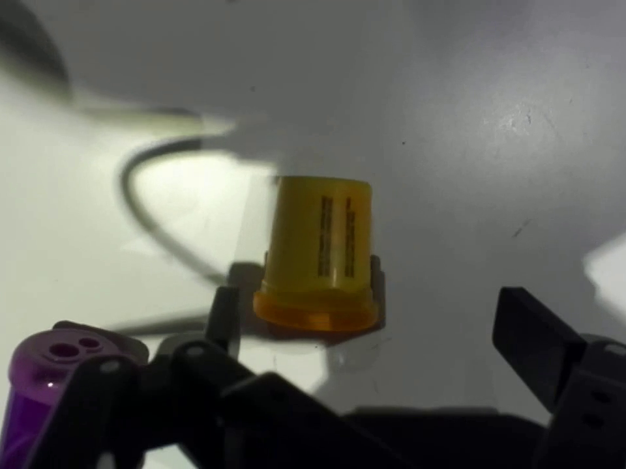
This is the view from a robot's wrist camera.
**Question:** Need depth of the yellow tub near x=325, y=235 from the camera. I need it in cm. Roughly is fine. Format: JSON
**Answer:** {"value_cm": 18}

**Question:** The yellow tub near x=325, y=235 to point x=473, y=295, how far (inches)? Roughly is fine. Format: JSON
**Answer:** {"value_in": 4}

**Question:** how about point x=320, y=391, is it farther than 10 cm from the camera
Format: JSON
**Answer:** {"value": true}

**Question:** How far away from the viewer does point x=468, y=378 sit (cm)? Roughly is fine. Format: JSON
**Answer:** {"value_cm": 24}

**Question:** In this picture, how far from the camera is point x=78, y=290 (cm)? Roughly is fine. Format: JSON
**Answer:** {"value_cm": 22}

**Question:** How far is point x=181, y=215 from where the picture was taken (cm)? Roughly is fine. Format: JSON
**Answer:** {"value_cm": 21}

